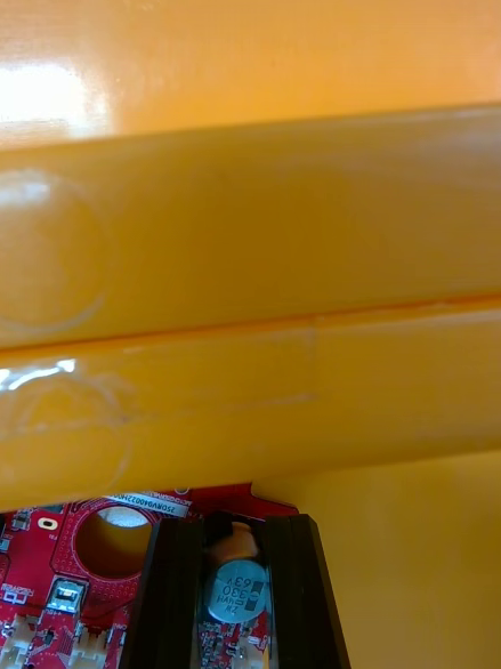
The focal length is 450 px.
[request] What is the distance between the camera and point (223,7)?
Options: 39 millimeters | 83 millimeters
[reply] 83 millimeters
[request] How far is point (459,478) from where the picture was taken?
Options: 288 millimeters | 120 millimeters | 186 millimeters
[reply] 120 millimeters
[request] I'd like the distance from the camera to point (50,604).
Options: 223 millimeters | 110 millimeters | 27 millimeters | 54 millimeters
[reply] 110 millimeters
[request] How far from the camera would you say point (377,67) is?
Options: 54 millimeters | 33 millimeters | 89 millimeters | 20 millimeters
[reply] 89 millimeters
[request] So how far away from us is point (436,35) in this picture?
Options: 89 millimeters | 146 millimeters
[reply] 89 millimeters
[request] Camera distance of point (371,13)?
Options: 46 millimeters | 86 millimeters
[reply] 86 millimeters
